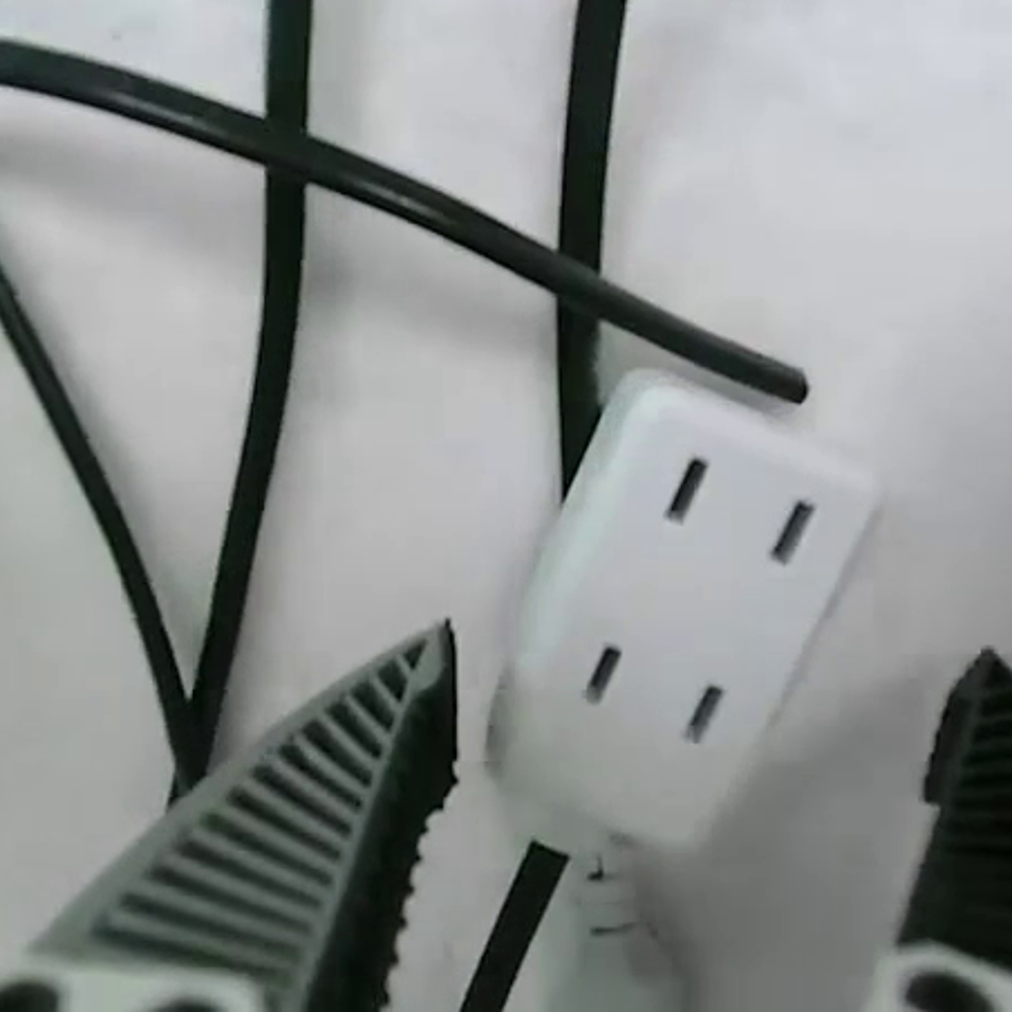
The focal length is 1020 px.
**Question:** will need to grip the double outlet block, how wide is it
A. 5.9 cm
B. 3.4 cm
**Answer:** B. 3.4 cm

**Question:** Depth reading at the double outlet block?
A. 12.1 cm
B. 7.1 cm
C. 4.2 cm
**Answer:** A. 12.1 cm

